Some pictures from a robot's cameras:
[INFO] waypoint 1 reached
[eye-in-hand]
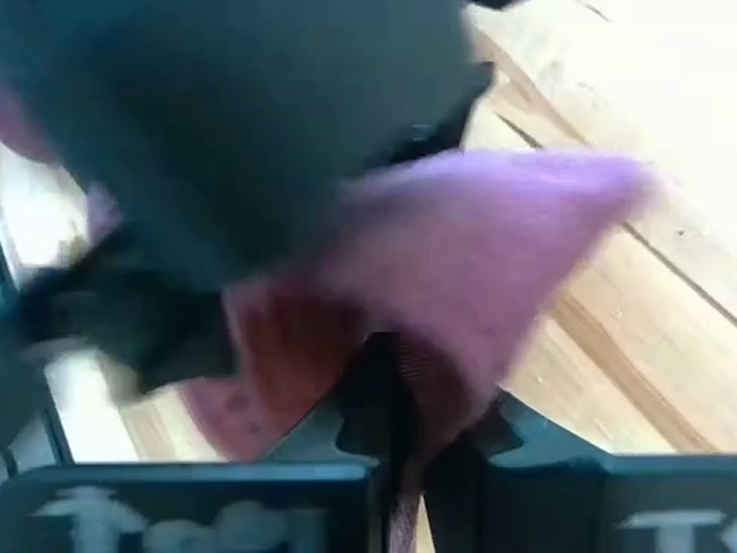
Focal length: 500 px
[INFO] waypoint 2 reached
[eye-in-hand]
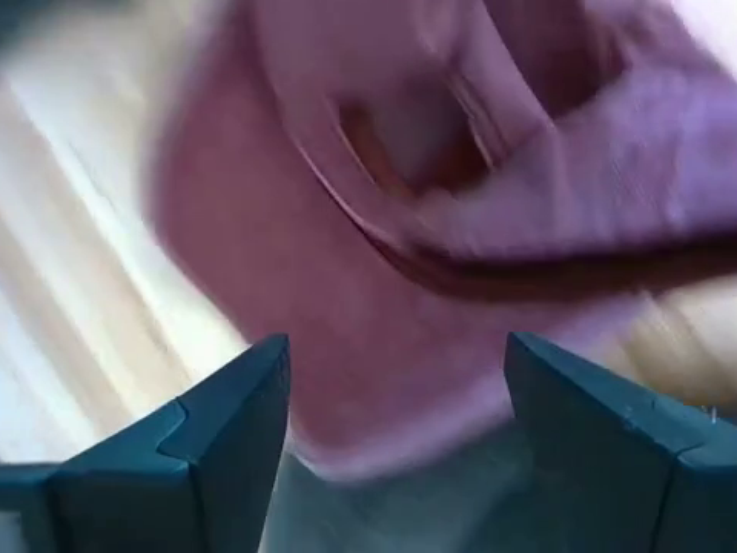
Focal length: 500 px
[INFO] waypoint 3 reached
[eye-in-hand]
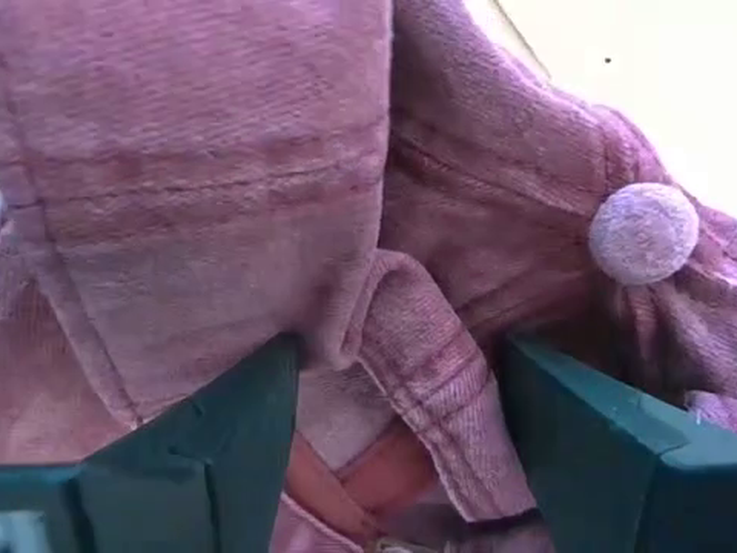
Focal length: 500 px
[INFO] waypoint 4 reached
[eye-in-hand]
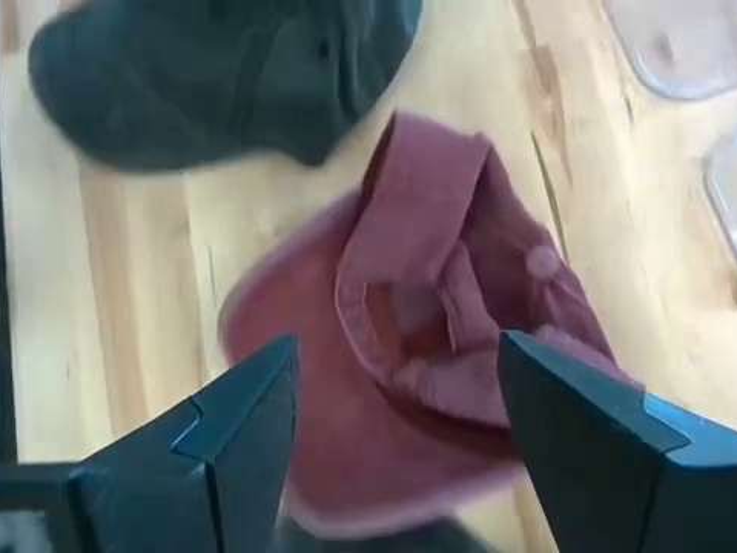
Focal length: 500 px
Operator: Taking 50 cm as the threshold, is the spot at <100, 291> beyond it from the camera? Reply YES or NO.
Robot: NO.
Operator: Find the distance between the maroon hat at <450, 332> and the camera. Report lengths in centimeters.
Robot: 26.6 cm.
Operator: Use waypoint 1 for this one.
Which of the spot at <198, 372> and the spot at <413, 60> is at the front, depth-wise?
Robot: The spot at <413, 60>.
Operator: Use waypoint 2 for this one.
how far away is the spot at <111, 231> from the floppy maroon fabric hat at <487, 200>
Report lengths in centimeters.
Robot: 17.8 cm.
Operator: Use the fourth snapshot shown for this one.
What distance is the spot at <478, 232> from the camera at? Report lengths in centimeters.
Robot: 27.3 cm.
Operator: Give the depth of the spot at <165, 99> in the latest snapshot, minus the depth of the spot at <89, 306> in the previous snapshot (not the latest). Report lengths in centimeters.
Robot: 23.3 cm.
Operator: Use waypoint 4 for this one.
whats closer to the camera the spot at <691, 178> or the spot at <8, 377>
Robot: The spot at <691, 178>.
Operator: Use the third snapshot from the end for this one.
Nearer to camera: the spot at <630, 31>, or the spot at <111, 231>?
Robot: The spot at <630, 31>.
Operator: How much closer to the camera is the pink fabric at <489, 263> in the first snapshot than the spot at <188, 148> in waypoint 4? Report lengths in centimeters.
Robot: 24.6 cm.
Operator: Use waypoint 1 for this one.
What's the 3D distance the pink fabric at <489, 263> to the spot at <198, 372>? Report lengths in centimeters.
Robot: 7.5 cm.
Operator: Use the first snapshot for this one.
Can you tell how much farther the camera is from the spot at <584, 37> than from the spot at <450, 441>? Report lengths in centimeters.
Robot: 13.5 cm.
